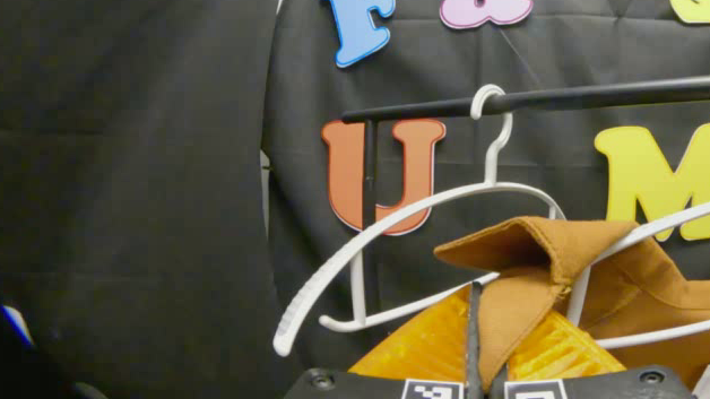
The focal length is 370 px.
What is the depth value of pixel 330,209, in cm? Pixel 330,209 sits about 86.1 centimetres away.
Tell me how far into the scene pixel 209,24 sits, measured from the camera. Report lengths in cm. Estimated at 71.6 centimetres.
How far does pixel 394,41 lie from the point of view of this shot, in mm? Around 738 millimetres.
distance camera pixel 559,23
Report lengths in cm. It's 56.1 centimetres away.
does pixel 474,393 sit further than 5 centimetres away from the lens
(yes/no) Yes.
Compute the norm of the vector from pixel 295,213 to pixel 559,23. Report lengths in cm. I'd say 78.0 centimetres.
